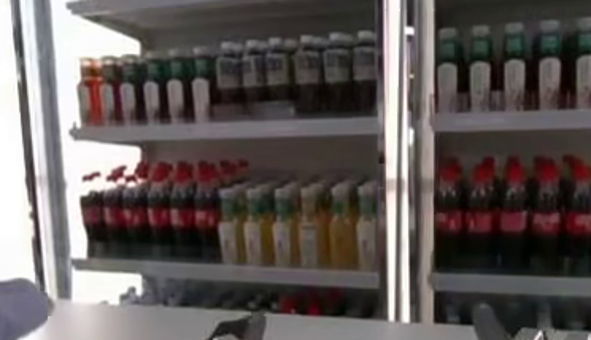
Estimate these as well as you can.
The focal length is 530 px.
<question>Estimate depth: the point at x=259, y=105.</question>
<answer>Maybe 135cm.</answer>
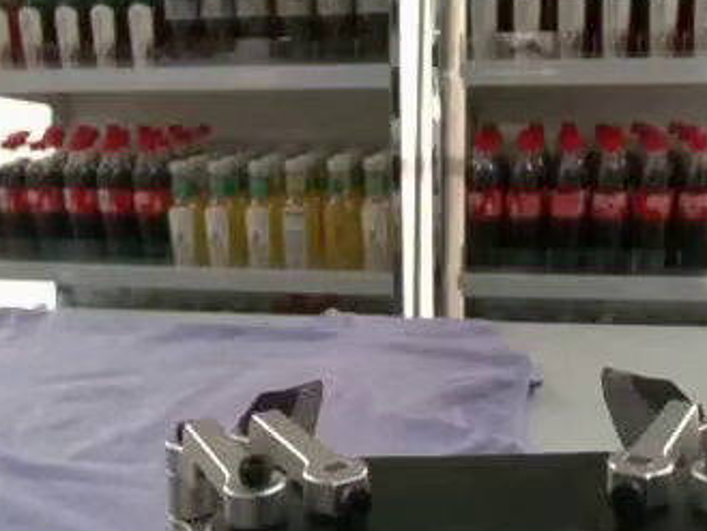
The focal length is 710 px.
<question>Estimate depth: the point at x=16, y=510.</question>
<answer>Maybe 35cm.</answer>
